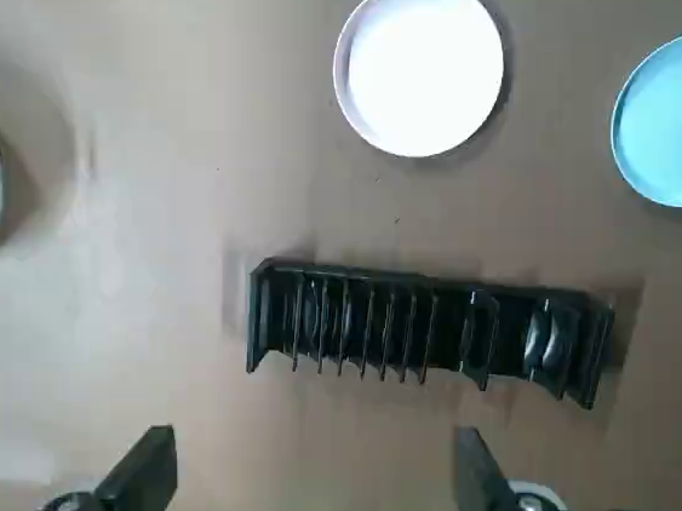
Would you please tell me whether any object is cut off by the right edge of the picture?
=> Yes, a light blue round plate is cut off by the right edge.
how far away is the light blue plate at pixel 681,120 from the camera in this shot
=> 527 mm
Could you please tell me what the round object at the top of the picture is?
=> It is a white plate.
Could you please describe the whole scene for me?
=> A black slotted rack lies on a plain brownish surface, with a round white plate above it and a light blue plate partly cut off at the right edge. Two dark gripper fingers reach in from the bottom of the picture, and a sliver of another object shows at the left edge.
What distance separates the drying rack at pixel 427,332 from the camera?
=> 556 mm
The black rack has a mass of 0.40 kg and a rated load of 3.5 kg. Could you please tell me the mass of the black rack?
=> 0.40 kg
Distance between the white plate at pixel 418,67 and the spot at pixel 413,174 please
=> 120 mm
